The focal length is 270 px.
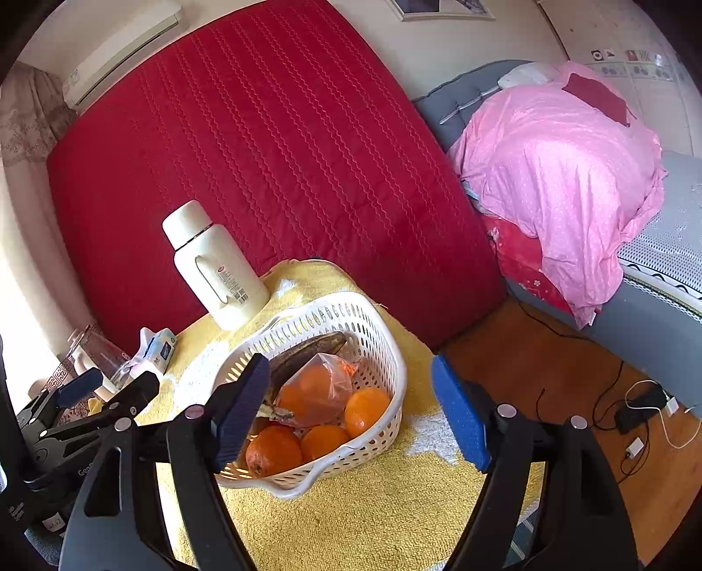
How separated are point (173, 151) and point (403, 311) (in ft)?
3.814

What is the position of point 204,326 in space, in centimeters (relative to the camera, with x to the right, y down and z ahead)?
(-31.8, 8.5, 53.7)

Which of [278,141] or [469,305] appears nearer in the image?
[278,141]

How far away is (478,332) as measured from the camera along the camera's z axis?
1088mm

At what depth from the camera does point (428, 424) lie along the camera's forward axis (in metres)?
0.178

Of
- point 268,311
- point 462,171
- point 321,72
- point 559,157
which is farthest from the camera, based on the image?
point 462,171

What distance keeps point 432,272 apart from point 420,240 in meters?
0.141

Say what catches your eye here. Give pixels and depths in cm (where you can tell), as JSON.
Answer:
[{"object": "white perforated plastic basket", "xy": [382, 351]}, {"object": "blackened banana", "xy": [307, 348], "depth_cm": 23.8}, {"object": "yellow-towelled table", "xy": [351, 518], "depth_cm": 13.3}]

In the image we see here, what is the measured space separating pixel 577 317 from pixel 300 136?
1229 mm

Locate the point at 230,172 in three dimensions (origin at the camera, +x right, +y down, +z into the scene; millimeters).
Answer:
(-448, -440, 891)

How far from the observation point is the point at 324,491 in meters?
0.159

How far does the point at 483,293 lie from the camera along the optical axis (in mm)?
1105

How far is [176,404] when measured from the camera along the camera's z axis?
0.341 m

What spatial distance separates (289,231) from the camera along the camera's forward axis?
0.964 metres

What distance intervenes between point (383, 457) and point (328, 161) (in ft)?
3.233

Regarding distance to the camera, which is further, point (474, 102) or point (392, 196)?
point (474, 102)

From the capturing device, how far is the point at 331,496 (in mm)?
154

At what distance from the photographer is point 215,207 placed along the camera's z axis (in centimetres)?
90.5
